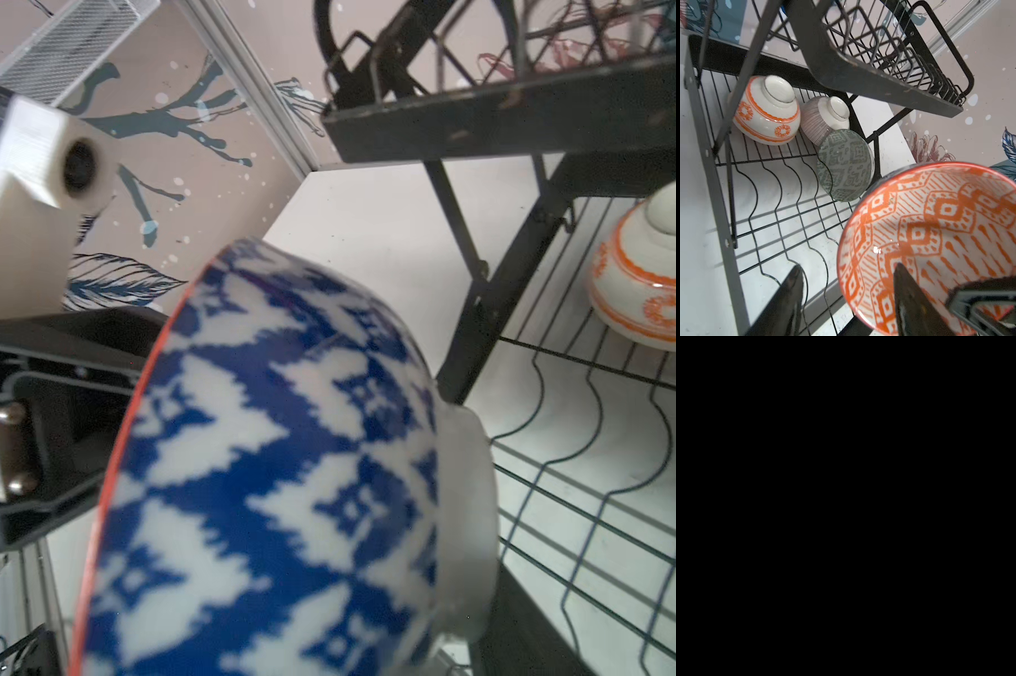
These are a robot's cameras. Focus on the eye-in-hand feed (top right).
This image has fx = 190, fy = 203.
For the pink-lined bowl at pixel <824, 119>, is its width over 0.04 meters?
Yes.
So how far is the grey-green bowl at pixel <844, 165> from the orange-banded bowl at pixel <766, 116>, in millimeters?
About 144 millimeters.
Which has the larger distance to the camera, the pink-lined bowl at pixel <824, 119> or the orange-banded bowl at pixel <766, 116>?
The pink-lined bowl.
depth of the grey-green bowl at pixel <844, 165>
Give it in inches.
About 13.3 inches.
